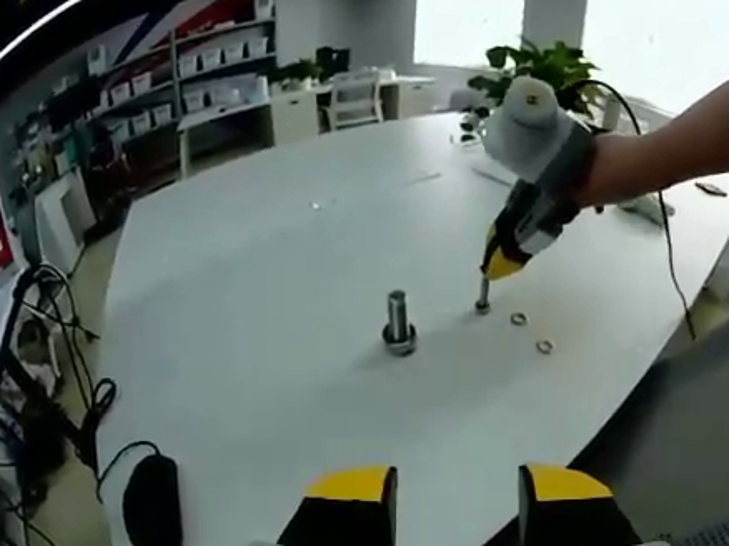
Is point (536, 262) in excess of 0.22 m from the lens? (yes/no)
yes
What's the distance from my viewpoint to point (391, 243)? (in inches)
20.8 in
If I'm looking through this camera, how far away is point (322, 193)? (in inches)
28.3 in
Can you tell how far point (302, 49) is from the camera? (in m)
4.729 m
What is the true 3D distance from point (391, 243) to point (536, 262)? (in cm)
21.6 cm
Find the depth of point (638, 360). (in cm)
29.2 cm
